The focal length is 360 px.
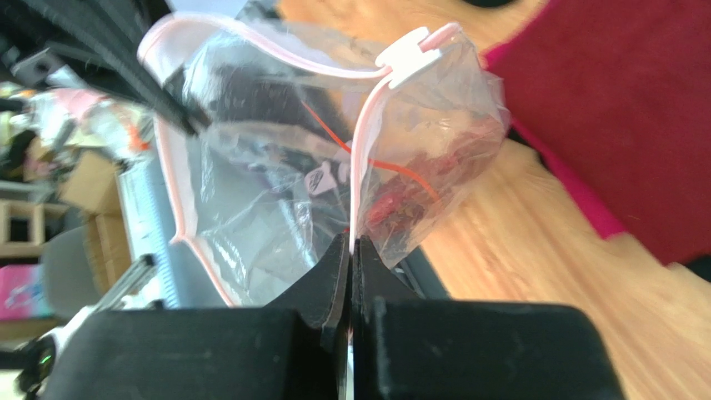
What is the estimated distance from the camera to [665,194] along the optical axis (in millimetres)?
289

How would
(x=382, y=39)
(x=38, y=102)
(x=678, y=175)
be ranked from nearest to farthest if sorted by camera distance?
1. (x=678, y=175)
2. (x=382, y=39)
3. (x=38, y=102)

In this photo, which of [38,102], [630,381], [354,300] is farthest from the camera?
[38,102]

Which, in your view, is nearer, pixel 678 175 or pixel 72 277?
pixel 678 175

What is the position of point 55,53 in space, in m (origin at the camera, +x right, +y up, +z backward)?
(-0.135, 0.067, -0.163)

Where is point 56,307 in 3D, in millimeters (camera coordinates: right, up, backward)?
(-1008, -372, -1213)

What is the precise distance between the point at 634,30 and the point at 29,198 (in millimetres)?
4057

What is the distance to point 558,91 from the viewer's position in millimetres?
343

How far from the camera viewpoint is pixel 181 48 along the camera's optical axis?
0.460 feet

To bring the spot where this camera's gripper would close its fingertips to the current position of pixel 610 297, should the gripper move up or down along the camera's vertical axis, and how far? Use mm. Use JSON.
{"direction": "down", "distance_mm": 75}

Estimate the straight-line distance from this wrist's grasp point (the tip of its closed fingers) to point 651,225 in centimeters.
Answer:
29.2

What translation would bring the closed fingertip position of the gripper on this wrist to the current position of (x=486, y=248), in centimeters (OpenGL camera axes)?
(15.3, -3.8, -25.3)

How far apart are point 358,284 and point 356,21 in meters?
0.55

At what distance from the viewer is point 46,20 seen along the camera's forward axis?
154mm

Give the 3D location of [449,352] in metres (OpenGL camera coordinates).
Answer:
(0.009, -0.013, -0.031)

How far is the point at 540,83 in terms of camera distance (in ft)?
1.16

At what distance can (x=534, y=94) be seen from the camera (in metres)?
0.35

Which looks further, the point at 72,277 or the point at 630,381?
the point at 72,277

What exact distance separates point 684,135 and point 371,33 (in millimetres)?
399

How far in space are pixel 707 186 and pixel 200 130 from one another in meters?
0.36

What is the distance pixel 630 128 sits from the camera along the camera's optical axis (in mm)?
306

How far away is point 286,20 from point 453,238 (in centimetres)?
50.2

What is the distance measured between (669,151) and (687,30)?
103 millimetres

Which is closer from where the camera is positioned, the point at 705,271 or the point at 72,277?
the point at 705,271

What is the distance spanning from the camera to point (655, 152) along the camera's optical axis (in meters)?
0.29

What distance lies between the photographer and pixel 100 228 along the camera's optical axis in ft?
4.16

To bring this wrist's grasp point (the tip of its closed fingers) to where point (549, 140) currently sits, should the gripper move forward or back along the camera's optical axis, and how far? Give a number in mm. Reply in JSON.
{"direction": "forward", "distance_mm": 195}
